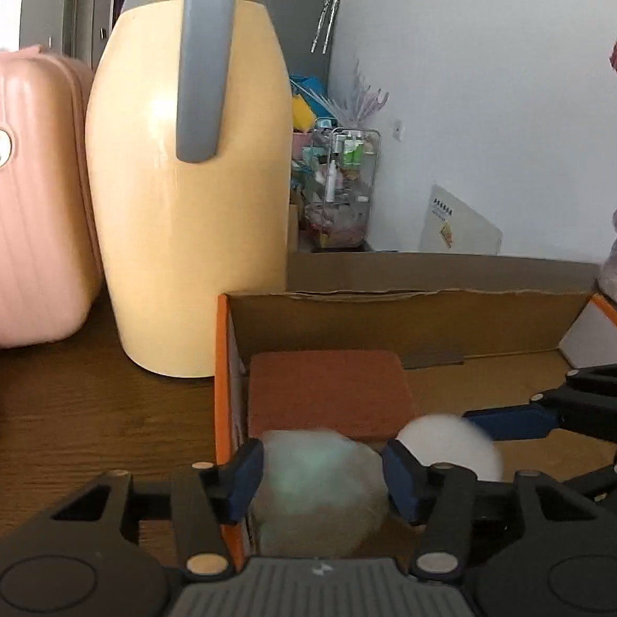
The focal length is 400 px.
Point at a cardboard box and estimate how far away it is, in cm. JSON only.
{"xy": [477, 331], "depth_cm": 30.4}
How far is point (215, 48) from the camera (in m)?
0.120
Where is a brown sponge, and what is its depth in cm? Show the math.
Location: (354, 393)
Edge pixels: (248, 396), (411, 396)
Apparent size = 411 - 248 = 163 px
Physical size ≈ 9.8 cm
Depth = focal length · physical size / apparent size = 400 · 9.8 / 163 = 24.0 cm
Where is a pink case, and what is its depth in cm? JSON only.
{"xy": [3, 265], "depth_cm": 21.2}
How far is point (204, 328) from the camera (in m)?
0.251
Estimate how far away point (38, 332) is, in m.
0.261
